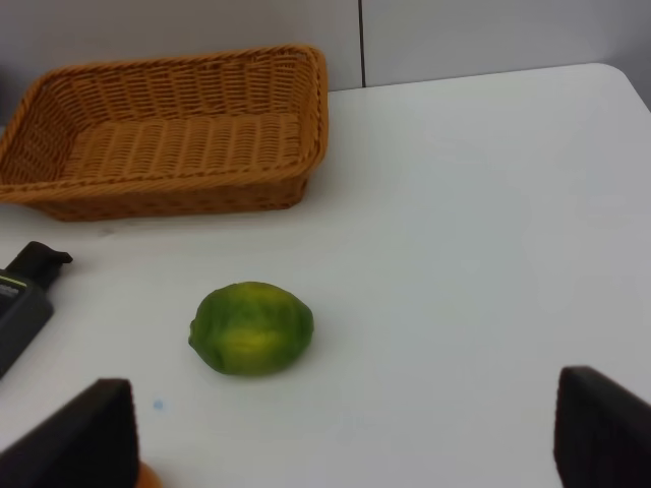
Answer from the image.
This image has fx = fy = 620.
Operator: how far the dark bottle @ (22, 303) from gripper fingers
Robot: Roughly 407 mm.
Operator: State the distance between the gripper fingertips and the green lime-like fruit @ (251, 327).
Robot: Roughly 282 mm.
